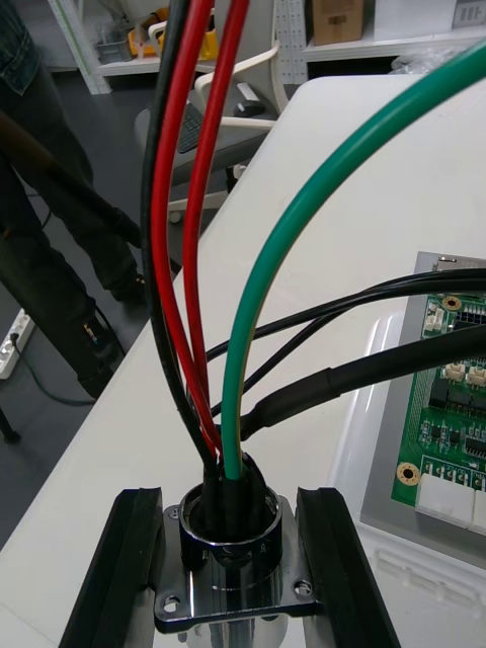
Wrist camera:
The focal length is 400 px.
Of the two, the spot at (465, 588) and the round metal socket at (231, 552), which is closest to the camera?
Should be the round metal socket at (231, 552).
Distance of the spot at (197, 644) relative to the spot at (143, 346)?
Around 35.8 centimetres, point to point.
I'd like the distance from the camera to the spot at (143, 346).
Around 43.2 centimetres.
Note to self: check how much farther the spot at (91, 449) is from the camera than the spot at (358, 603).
That's about 29.8 centimetres.
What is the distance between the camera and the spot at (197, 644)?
About 9.0 centimetres from the camera.
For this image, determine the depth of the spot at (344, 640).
It's 6.5 centimetres away.
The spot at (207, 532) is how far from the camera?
It's about 9.2 centimetres away.
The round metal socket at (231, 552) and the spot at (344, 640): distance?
I'd say 3.0 centimetres.
